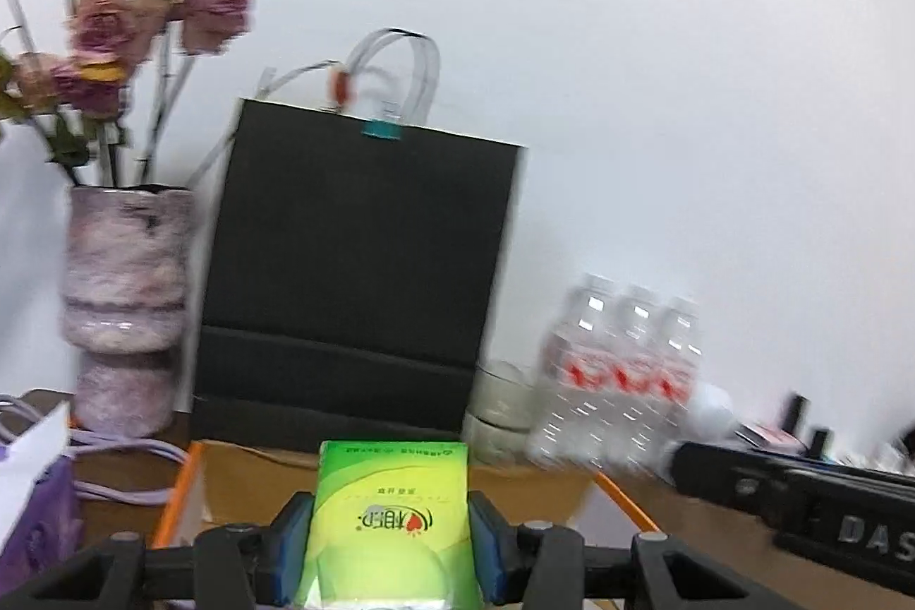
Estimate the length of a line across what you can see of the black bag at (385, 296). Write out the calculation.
Physical size ≈ 25.0 cm
Edges: (206, 267), (490, 314)
Apparent size = sqrt((490 - 206)^2 + (314 - 267)^2) = 288 px
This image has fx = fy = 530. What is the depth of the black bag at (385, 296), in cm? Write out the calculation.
Distance = focal length * physical size / apparent size = 530 * 25.0 / 288 = 46.0 cm
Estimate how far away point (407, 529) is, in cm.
13.9
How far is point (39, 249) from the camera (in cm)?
51.5
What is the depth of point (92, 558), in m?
0.084
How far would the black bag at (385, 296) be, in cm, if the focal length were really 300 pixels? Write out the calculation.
Distance = focal length * physical size / apparent size = 300 * 25.0 / 288 = 26.0 cm
